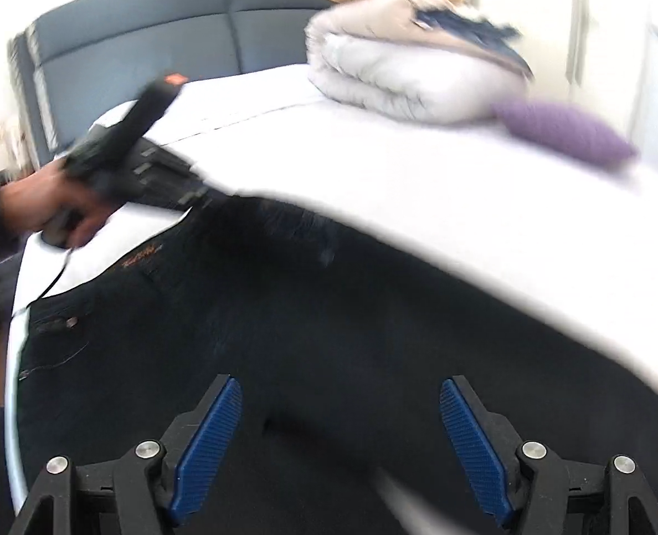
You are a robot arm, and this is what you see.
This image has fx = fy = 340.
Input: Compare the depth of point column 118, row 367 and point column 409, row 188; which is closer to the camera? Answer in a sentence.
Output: Looking at point column 118, row 367 and point column 409, row 188, the camera sits closer to point column 118, row 367.
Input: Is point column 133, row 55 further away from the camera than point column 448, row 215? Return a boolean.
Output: true
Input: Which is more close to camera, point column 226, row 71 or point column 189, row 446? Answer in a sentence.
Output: Of point column 226, row 71 and point column 189, row 446, the one in front from the camera's view is point column 189, row 446.
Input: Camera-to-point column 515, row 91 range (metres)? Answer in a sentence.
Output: Looking through the camera, point column 515, row 91 is about 0.950 m away.
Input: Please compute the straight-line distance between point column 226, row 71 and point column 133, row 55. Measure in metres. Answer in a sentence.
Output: The 3D distance between point column 226, row 71 and point column 133, row 55 comes to 0.547 m.
